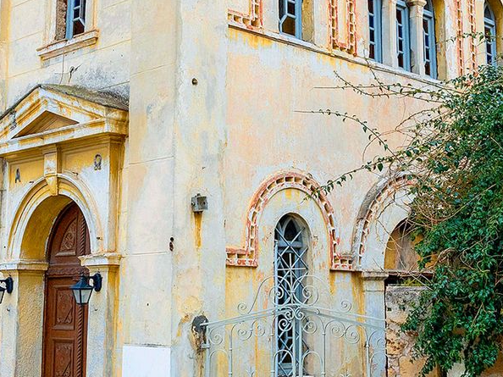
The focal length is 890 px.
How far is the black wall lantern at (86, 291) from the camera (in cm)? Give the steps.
Opposite edges: (100, 274), (75, 301)
Real size ≈ 36.1 cm
Size in pixels = √((100 - 75)² + (301 - 274)²) = 37 px
Depth = focal length × real size / size in pixels = 890 × 36.1 / 37 = 868.4 cm
